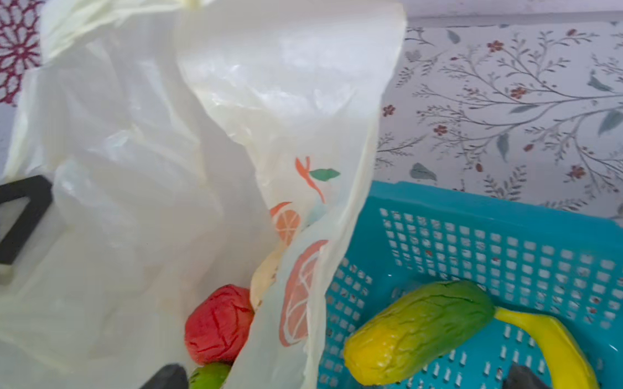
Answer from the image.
Q: Point (567, 170) or point (502, 61): which one is farther away from the camera? Answer in JSON.
A: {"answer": "point (502, 61)"}
Q: How far does the camera sit from point (514, 17)? Measure in cm. Answer in JSON.
A: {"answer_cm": 43.1}
Q: Okay, how far behind point (529, 269) does point (529, 44) sit? Measure in cm. Answer in JSON.
A: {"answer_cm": 15.7}
Q: Depth estimate for point (432, 103), please. Measure in cm. Answer in JSON.
A: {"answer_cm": 42.9}
